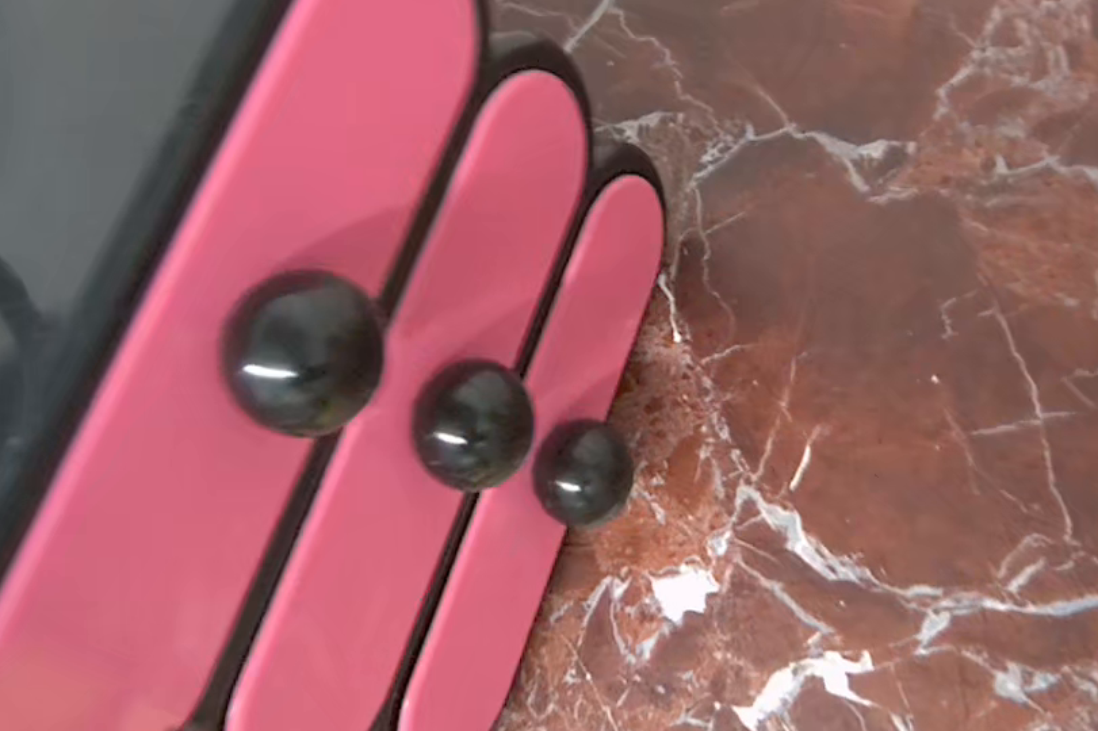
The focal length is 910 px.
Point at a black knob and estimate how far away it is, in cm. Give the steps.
Location: (301, 341)
Edges: (236, 318), (374, 387)
Span in pixels = √((374 − 236)² + (387 − 318)²) = 154 px
True span ≈ 2.9 cm
Depth = focal length × true span / span in pixels = 910 × 2.9 / 154 = 17.1 cm
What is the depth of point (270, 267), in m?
0.18
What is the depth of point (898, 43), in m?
0.33
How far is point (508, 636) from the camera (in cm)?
27.9
